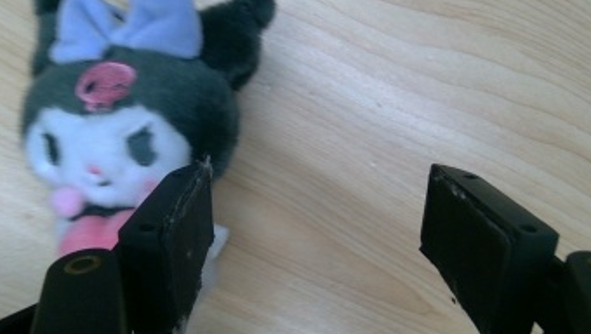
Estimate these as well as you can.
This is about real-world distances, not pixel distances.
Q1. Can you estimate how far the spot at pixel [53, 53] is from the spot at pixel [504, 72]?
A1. 19.7 centimetres

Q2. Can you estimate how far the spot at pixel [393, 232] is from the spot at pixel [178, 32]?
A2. 12.7 centimetres

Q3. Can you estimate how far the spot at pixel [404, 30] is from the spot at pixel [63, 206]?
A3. 16.1 centimetres

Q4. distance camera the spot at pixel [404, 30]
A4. 18.3 centimetres

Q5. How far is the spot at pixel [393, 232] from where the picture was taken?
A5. 18.0 centimetres

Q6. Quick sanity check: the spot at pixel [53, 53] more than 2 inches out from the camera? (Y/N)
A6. Y

